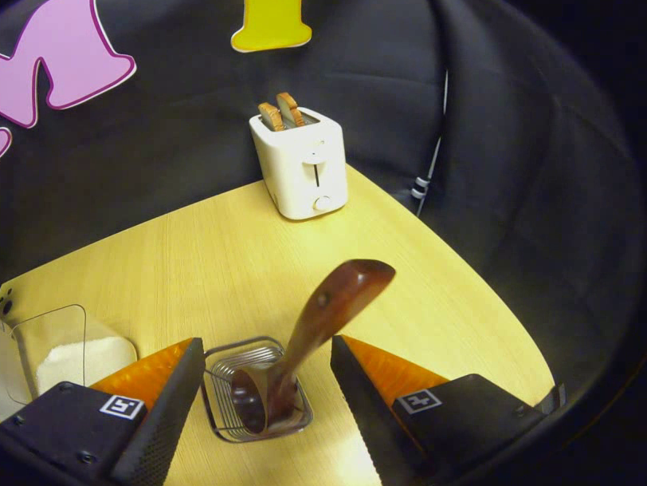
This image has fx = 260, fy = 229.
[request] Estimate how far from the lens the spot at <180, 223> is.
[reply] 46 cm
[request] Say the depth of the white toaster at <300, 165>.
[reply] 35 cm
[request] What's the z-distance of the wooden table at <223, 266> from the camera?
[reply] 38 cm
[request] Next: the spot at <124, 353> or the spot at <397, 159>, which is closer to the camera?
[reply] The spot at <124, 353>
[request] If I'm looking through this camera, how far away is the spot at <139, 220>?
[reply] 46 cm
